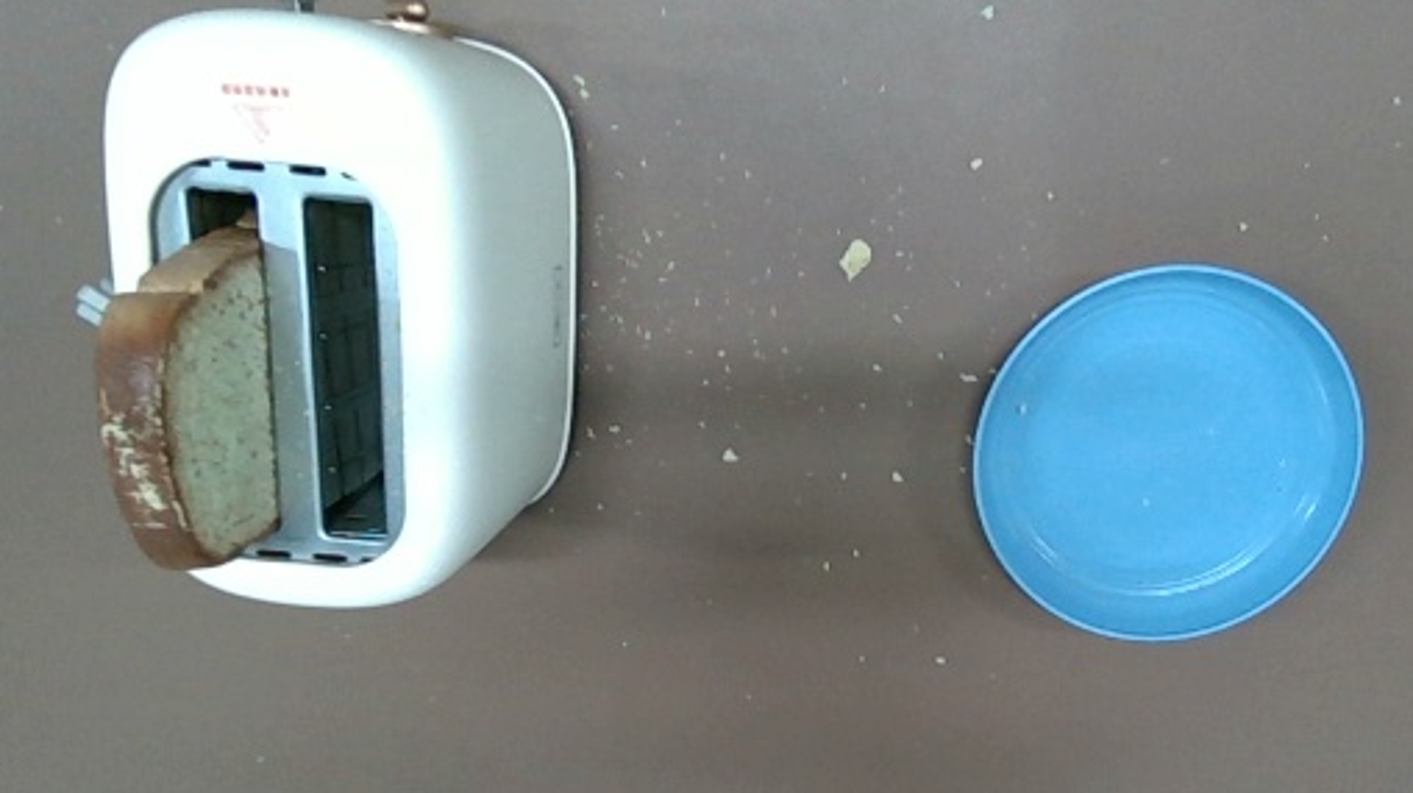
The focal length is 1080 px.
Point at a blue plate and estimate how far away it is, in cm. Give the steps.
Location: (1166, 452)
Edge pixels: (974, 452), (1361, 452)
Apparent span = 1361 - 974 = 387 px
Physical span ~ 19.7 cm
Distance = focal length * physical span / apparent span = 1080 * 19.7 / 387 = 55.0 cm
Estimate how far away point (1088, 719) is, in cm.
61.2
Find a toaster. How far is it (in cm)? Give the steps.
Location: (399, 159)
Edge pixels: (339, 18), (339, 605)
Apparent span = 605 - 18 = 587 px
Physical span ~ 21.6 cm
Distance = focal length * physical span / apparent span = 1080 * 21.6 / 587 = 39.7 cm
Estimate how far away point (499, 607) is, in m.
0.595
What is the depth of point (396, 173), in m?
0.376
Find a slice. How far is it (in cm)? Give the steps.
Location: (184, 379)
Edge pixels: (176, 255), (196, 566)
Apparent span = sqrt((196 - 176)**2 + (566 - 255)**2) = 312 px
Physical span ~ 10.4 cm
Distance = focal length * physical span / apparent span = 1080 * 10.4 / 312 = 36.0 cm
